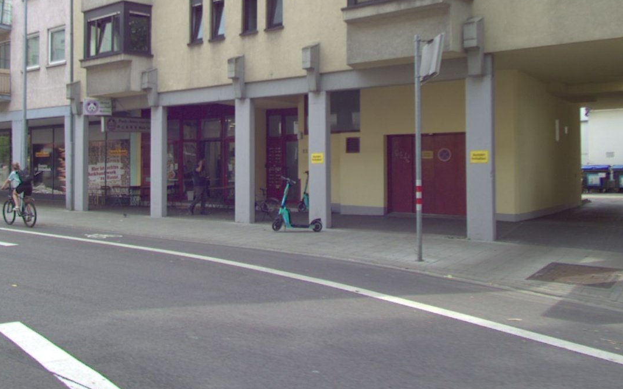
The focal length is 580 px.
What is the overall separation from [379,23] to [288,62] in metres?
2.84

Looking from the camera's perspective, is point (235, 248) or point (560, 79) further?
point (560, 79)

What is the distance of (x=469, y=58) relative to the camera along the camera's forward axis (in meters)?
12.4

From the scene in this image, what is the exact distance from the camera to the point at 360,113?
54.5 feet

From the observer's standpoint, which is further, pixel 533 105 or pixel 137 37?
pixel 137 37

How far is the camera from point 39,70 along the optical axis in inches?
809

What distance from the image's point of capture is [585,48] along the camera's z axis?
12034 millimetres

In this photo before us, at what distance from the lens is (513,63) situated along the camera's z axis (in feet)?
44.4

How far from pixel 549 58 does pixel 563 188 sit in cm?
669

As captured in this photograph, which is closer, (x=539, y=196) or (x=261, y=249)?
(x=261, y=249)

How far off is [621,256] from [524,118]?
4.65m

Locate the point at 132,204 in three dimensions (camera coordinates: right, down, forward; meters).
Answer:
(-7.01, 0.42, 22.18)

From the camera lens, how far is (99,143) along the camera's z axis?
23186 mm

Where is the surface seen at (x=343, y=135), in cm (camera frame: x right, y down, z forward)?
(84, -164, 1702)

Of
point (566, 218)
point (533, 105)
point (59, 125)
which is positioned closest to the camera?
point (533, 105)

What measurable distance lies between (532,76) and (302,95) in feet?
18.6

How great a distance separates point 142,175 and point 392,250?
1305 centimetres

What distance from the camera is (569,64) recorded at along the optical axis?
1382 centimetres

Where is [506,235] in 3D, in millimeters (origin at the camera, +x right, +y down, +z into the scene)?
(3978, 806, 13250)

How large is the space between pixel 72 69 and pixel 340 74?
10.6 m

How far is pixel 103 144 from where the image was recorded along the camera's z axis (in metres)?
23.2

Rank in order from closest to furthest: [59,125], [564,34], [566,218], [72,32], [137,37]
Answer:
[564,34]
[566,218]
[72,32]
[137,37]
[59,125]

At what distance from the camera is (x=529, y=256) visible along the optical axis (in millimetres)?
11129
